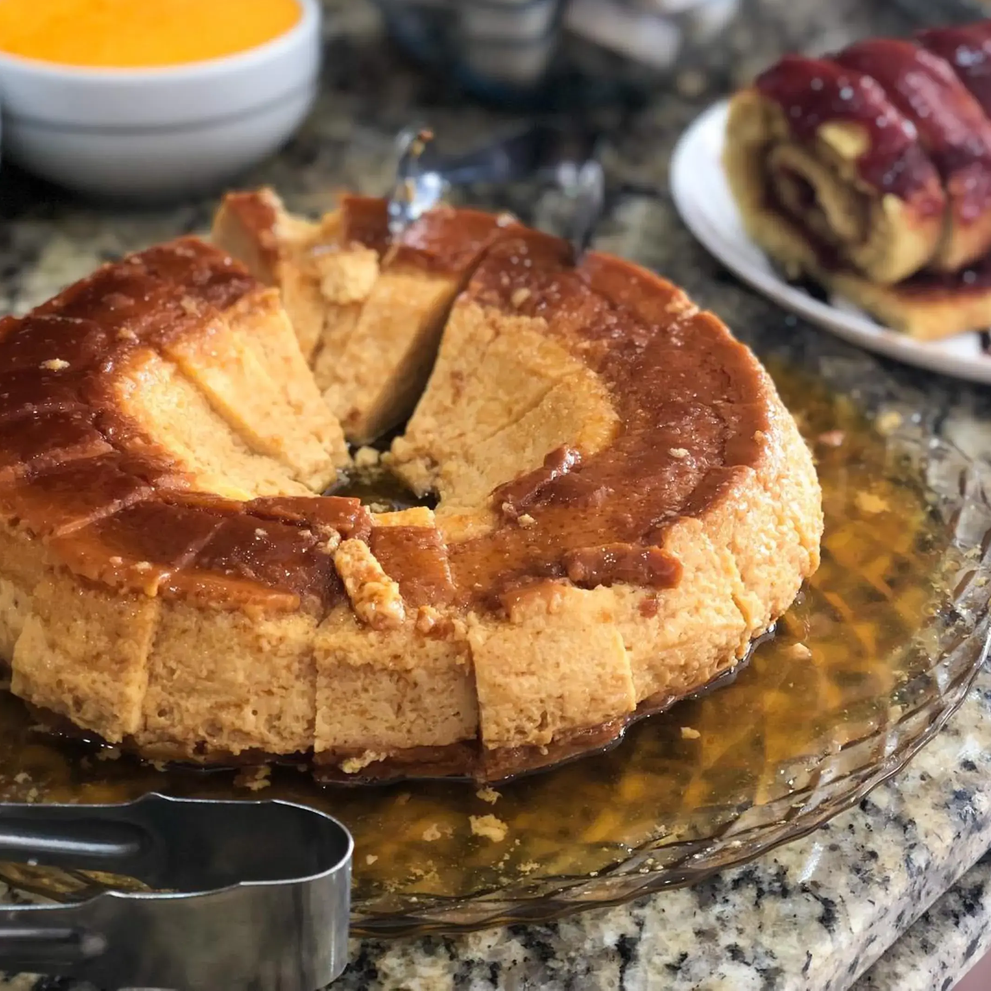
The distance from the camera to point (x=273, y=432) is 68.7 cm.
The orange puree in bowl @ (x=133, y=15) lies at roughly 85.5 cm from the camera.
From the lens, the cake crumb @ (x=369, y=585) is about 59.7 cm away.
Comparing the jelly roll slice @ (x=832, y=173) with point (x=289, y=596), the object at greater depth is the jelly roll slice @ (x=832, y=173).
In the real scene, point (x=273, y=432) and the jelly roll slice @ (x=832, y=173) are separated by 25.7 cm, point to point.
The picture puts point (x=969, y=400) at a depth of 81.0 cm.
